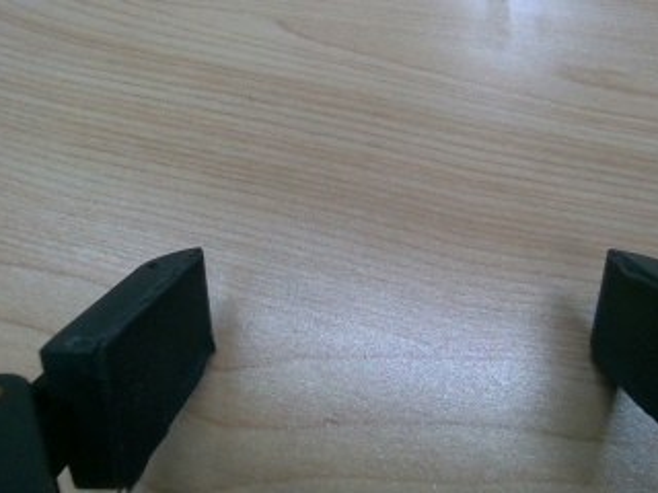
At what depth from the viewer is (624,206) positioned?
112 millimetres

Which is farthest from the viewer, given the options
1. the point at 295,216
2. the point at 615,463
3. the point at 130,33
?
the point at 130,33

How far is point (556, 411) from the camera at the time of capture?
0.092m

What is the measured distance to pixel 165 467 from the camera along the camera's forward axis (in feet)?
0.303

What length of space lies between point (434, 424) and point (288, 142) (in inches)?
3.22

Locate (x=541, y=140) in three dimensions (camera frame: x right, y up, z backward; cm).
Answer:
(6.0, 3.0, -12.2)

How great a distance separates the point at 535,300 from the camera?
0.338 feet

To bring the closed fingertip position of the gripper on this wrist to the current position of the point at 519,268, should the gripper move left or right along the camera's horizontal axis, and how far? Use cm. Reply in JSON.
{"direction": "right", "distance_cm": 3.0}

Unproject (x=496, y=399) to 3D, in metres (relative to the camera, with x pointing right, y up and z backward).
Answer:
(0.036, -0.033, -0.094)

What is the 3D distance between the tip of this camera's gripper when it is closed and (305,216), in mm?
27

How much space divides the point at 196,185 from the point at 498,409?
93 mm

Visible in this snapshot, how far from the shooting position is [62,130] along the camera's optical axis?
0.133m

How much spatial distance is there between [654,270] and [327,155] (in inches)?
3.22

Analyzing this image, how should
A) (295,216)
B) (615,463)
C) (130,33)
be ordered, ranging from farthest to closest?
(130,33)
(295,216)
(615,463)

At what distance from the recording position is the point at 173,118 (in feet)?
0.436

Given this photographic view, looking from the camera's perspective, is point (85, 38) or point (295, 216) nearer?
point (295, 216)

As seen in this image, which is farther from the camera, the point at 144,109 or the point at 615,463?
the point at 144,109

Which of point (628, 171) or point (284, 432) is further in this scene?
point (628, 171)

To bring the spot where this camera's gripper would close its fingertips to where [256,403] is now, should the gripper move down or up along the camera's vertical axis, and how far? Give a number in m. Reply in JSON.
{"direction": "down", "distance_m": 0.027}

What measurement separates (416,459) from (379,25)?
5.06 inches

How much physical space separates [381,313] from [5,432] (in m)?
0.070

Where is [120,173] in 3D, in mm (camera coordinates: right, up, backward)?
(-56, 20, -125)

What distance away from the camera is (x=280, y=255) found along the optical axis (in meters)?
0.112

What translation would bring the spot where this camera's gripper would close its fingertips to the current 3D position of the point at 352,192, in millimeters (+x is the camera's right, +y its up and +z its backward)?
(-11, 21, -7)

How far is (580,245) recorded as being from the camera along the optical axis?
108 millimetres

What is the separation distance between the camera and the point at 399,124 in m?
0.127
